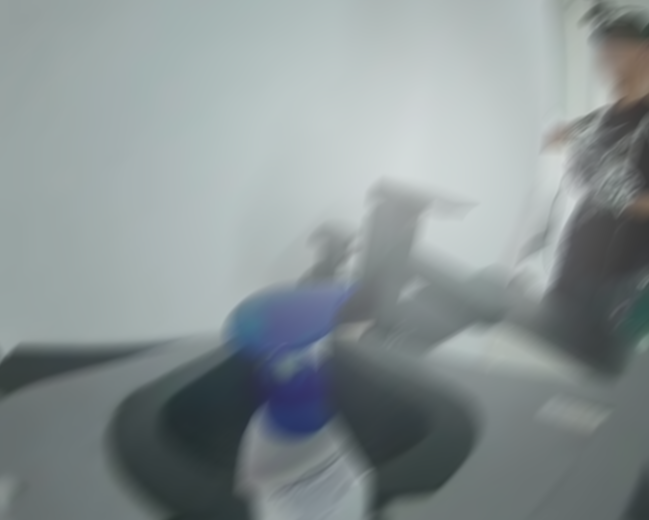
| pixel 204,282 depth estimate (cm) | 24.1 |
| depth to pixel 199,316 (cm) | 25.2 |
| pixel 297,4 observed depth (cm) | 16.7 |
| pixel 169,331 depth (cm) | 24.1 |
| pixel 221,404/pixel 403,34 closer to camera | pixel 221,404 |
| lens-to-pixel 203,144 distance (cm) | 18.7 |
